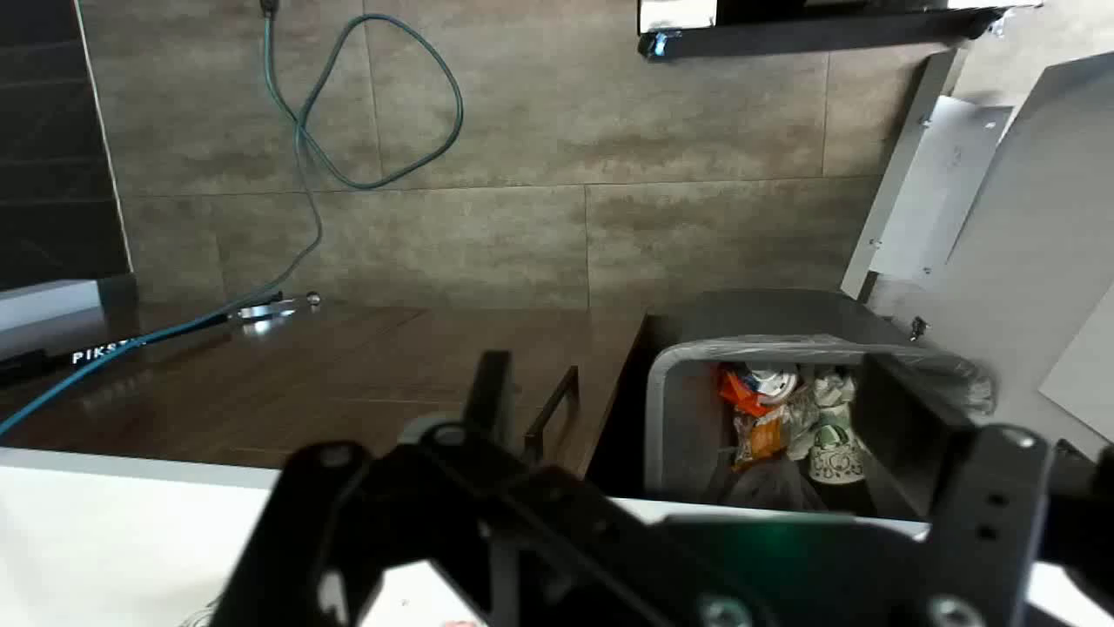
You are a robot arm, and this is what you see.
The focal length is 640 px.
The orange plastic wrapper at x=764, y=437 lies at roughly 96.9 centimetres from the camera.
